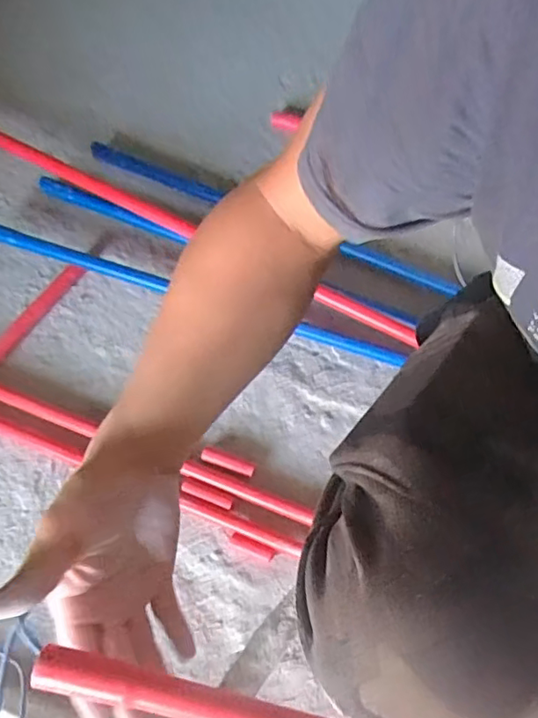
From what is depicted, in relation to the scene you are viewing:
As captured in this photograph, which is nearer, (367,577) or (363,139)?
(367,577)

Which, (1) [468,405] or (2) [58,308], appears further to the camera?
(2) [58,308]

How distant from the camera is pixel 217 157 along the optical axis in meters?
1.28

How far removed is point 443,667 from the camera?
229mm

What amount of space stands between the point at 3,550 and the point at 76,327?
0.31 metres

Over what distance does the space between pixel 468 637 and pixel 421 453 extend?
10.8cm

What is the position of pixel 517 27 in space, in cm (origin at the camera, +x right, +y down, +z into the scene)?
(8.5, -10.5, 20.9)

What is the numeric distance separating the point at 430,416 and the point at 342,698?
165 millimetres

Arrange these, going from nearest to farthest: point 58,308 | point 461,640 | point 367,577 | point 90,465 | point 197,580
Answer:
point 461,640, point 367,577, point 90,465, point 197,580, point 58,308

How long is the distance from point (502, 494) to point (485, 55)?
0.646 ft

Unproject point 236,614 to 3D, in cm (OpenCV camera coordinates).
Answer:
(-3.7, 31.6, 65.3)

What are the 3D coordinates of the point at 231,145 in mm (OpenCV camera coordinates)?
(-57, -395, 1274)

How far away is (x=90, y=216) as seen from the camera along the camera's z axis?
3.036ft

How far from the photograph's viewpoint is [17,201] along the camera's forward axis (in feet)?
3.22

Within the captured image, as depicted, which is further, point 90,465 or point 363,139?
point 90,465

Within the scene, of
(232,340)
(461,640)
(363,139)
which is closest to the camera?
(461,640)

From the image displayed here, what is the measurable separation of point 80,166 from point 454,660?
2.942 feet

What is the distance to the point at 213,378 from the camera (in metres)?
0.43

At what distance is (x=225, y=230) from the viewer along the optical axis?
0.43m

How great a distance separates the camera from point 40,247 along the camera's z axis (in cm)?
87.6

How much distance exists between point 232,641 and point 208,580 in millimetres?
80

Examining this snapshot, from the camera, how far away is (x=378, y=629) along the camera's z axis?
24.6 centimetres

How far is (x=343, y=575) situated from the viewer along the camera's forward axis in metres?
0.28
